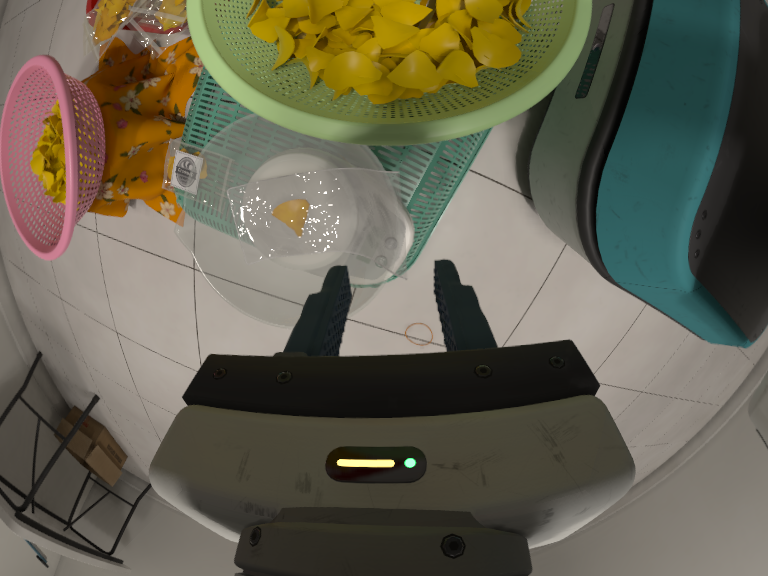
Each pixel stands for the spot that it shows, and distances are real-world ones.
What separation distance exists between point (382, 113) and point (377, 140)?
3.5cm

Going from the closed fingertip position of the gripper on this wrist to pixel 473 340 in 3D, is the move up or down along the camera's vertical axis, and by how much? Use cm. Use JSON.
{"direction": "down", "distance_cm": 2.3}

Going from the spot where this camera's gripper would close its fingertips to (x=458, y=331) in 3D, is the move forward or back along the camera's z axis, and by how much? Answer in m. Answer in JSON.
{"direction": "back", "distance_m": 0.060}

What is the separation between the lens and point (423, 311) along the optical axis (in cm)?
50.1

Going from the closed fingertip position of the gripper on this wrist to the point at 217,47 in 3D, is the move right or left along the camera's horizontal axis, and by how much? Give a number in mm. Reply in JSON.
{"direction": "left", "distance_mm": 133}

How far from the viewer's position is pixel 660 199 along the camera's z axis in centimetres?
14.8

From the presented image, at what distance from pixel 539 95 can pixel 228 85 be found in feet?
0.747

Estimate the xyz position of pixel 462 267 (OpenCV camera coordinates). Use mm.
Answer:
(123, -32, 457)

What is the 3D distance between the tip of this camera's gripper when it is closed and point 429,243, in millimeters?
290

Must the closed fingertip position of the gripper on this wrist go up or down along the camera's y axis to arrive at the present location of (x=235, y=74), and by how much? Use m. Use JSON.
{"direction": "up", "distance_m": 0.152}

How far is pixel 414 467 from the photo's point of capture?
4.8 centimetres

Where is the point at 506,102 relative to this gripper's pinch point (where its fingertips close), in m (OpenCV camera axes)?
(0.081, -0.124, 0.005)

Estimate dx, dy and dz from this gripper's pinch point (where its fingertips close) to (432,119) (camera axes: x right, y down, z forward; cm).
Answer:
(2.9, -11.2, 2.0)

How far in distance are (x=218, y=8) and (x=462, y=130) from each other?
0.232 m

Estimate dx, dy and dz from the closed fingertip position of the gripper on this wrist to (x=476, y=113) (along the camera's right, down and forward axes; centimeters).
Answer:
(5.9, -11.5, 1.1)

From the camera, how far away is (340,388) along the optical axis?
0.224 feet

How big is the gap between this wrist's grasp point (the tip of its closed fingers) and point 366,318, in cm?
35.5

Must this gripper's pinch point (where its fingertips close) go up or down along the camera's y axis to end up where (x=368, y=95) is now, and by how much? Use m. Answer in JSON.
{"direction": "up", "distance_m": 0.151}

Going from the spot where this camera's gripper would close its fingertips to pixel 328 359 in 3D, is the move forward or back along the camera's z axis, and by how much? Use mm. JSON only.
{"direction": "back", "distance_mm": 86}

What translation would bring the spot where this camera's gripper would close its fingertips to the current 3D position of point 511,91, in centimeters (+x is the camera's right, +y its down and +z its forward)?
(8.8, -13.6, 0.6)
